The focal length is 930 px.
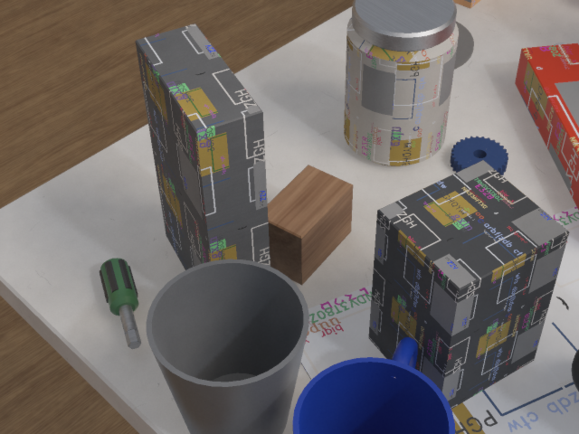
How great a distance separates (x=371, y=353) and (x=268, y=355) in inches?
2.83

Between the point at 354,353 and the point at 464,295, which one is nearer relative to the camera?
the point at 464,295

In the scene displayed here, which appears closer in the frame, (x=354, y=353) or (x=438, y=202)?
(x=438, y=202)

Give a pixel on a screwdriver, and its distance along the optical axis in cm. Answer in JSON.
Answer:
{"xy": [121, 297], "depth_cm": 60.6}

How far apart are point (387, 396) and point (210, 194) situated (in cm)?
14.9

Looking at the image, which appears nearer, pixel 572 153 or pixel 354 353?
pixel 354 353

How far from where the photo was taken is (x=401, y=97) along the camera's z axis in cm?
66.7

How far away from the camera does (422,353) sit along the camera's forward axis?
0.542 m

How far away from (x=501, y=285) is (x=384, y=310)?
87mm

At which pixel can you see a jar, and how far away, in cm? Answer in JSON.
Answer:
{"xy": [399, 79], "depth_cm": 65.6}

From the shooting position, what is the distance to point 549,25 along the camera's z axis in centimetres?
85.6

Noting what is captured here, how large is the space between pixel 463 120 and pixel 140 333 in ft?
1.055

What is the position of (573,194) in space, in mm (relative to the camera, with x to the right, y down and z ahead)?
(209, -16, 688)

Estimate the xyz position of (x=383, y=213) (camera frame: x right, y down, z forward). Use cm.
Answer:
(5.2, -0.2, 51.7)

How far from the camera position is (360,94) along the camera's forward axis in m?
0.683

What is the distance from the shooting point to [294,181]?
0.641 meters

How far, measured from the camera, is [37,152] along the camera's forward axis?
2127 millimetres

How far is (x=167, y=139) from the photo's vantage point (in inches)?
22.12

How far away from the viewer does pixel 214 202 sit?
20.94 inches
